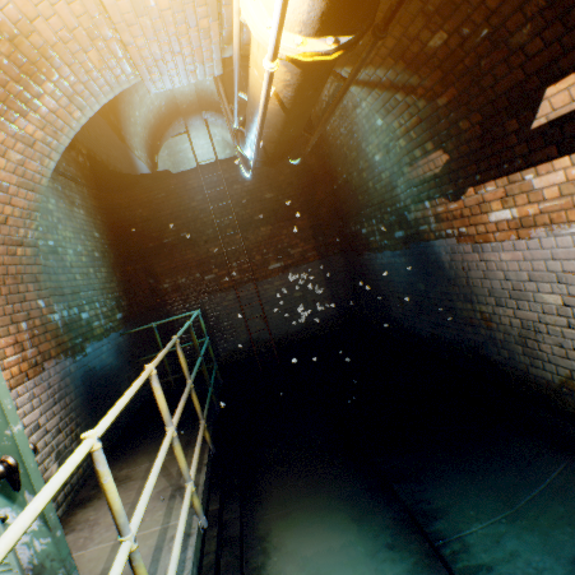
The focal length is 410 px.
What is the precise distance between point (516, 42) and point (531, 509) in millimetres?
3387

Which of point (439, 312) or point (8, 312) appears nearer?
point (8, 312)

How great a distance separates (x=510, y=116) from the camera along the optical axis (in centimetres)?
315

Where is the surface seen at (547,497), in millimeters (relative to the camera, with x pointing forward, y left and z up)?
(3301, -2051, -1677)

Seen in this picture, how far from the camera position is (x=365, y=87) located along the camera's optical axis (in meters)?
4.29

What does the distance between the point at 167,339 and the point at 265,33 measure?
304 inches

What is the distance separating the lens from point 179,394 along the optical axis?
659 centimetres

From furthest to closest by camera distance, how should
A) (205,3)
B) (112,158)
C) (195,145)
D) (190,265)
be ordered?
(195,145), (112,158), (190,265), (205,3)

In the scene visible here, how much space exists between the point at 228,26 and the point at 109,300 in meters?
4.64

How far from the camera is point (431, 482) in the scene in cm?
407

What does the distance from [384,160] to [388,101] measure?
153cm

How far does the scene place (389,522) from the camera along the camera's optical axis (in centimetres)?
387

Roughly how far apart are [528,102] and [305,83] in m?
1.71

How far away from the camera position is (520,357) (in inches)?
159

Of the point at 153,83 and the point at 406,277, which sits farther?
the point at 406,277

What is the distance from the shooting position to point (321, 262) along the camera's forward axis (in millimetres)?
9164

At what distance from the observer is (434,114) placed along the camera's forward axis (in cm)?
387

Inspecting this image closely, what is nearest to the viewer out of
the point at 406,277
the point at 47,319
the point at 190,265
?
the point at 47,319

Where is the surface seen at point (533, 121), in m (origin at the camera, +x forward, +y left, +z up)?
(2.99, -1.68, 1.13)

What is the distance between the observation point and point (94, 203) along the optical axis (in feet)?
25.1

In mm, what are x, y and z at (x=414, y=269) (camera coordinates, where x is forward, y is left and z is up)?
(5797, -1743, 231)

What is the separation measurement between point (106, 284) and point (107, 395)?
217cm

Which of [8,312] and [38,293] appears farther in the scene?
[38,293]
